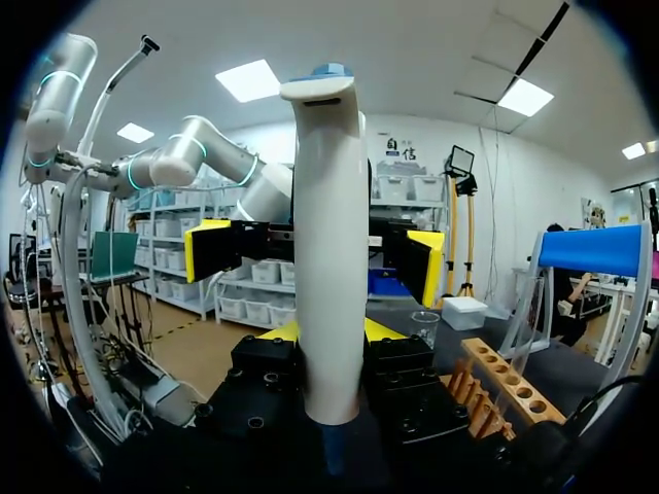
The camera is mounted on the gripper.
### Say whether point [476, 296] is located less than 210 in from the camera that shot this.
Yes.

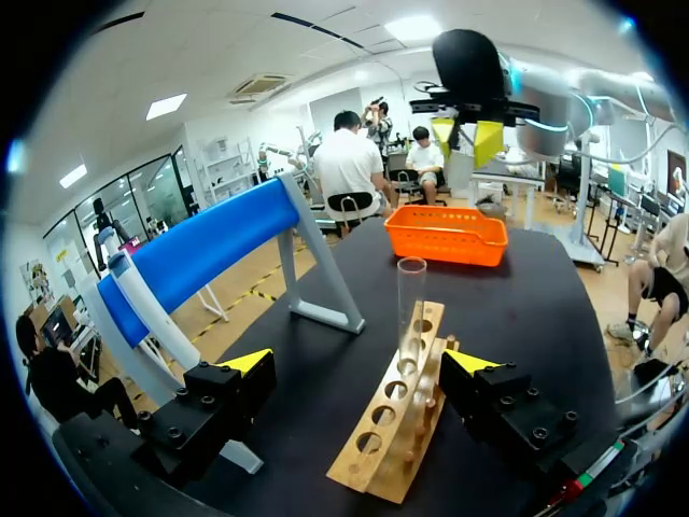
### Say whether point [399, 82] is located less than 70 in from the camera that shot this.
No.

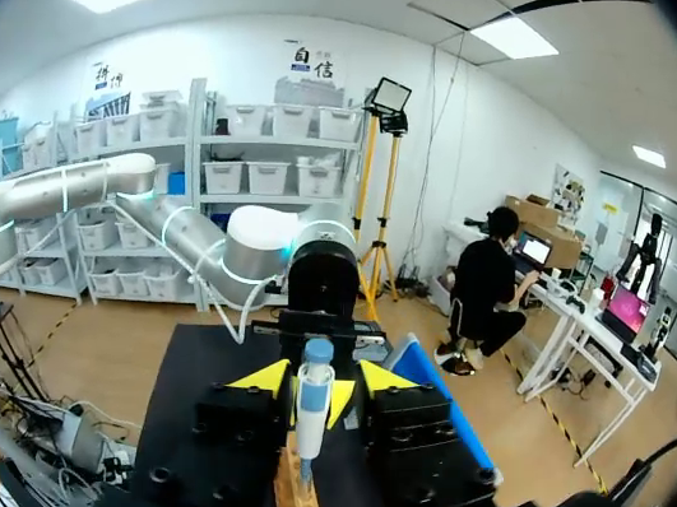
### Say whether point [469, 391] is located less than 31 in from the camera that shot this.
No.

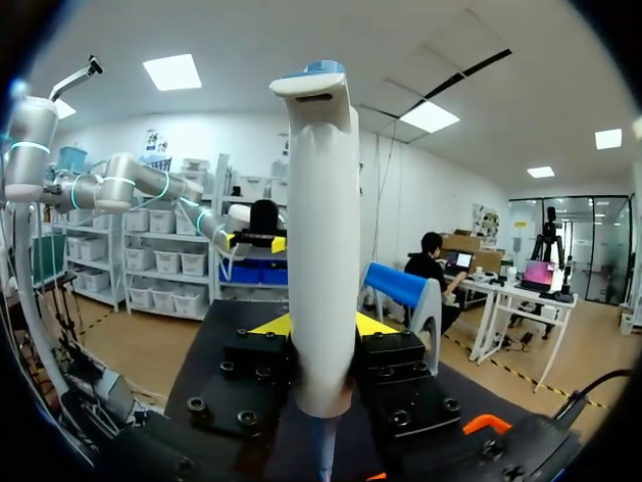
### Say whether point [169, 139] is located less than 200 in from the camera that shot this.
Yes.

